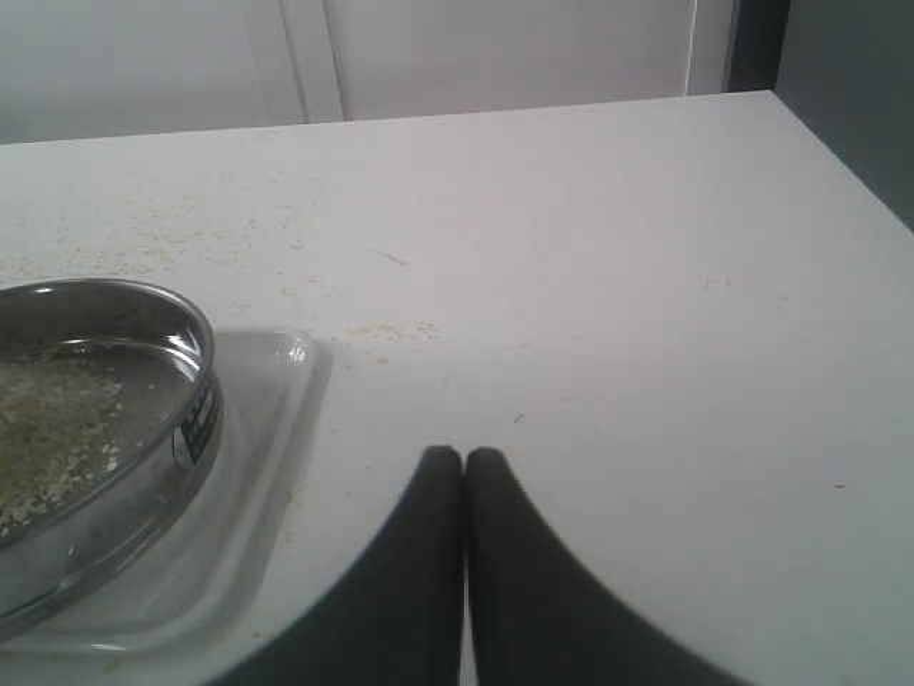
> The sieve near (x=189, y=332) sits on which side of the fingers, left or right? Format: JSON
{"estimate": "left"}
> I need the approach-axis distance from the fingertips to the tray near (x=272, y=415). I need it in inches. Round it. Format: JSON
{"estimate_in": 9}
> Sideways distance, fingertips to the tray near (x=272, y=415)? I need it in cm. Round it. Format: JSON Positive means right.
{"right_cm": -9}
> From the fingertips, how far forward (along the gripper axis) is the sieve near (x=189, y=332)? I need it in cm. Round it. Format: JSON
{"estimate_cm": 24}
